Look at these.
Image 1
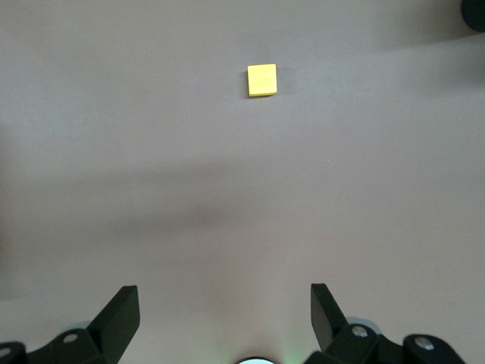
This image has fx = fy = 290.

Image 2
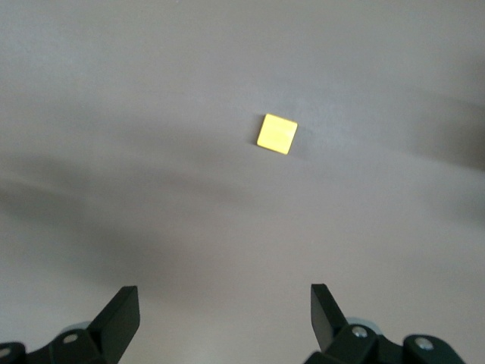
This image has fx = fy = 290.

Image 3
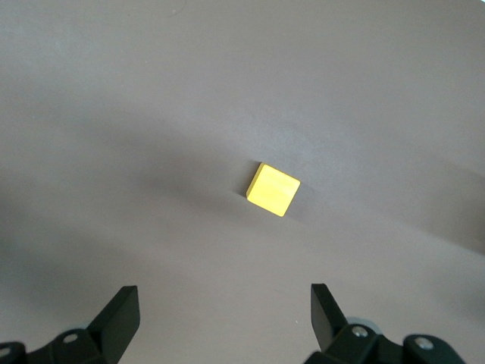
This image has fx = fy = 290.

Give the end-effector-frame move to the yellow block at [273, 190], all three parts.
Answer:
I'd say 4.8cm right, 2.9cm up and 18.9cm forward.
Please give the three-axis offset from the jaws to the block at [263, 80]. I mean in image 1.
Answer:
About 4.8cm right, 20.0cm up and 38.1cm forward.
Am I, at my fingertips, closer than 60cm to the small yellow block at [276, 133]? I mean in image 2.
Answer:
Yep.
